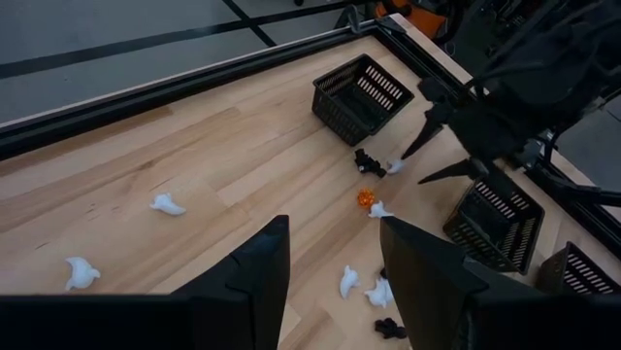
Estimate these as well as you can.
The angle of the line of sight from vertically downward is 40°.
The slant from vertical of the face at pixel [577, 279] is 27°.
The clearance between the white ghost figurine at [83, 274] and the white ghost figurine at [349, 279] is 23 cm.
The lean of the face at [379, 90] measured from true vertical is 20°.
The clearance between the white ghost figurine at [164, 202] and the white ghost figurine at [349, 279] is 18 cm.
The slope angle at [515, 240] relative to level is 87°.
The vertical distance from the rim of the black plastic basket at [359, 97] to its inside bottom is 5 cm.
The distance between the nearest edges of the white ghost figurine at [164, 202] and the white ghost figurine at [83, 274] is 7 cm.
